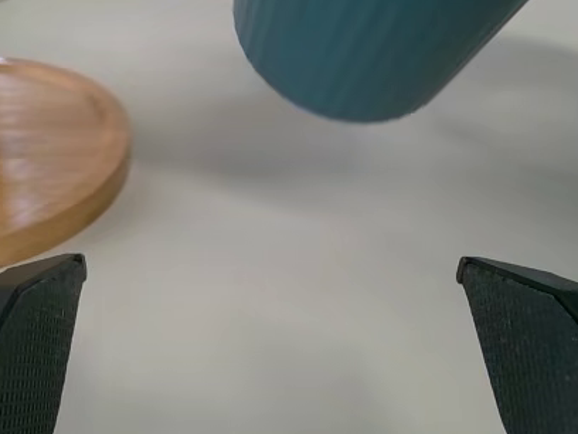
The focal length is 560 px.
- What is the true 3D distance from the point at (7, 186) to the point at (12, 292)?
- The distance from the point at (7, 186) to the point at (12, 292) is 140 mm.
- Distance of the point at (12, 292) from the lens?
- Along the camera's viewing axis, the point at (12, 292) is 72 mm out.
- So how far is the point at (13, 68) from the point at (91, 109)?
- The estimated distance from the point at (91, 109) to the point at (13, 68) is 49 mm.
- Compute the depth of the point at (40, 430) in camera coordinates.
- The point at (40, 430) sits 76 mm from the camera.
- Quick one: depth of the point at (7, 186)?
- From the viewpoint of this photo, the point at (7, 186) is 194 mm away.
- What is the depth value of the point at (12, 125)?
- From where the picture was taken, the point at (12, 125) is about 220 mm away.
